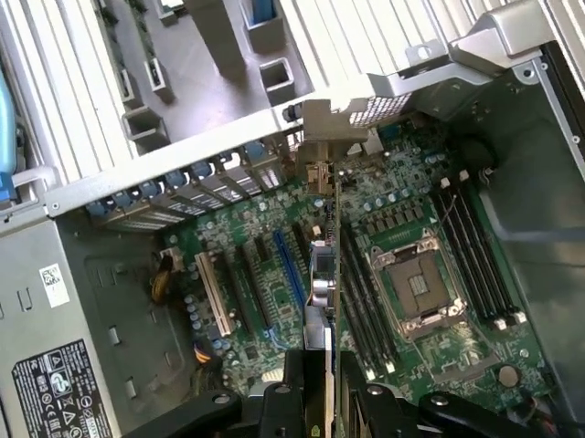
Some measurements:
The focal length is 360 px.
Find the depth of pixel x=93, y=176. No need to be exact.
Its depth is about 23 centimeters.

Looking at this photo, what's the depth of pixel x=183, y=278? No need to be exact.
Somewhere near 37 centimeters.

Measure pixel x=207, y=207 to pixel x=93, y=176, straight line. No need to be exact.
The distance is about 13 centimeters.

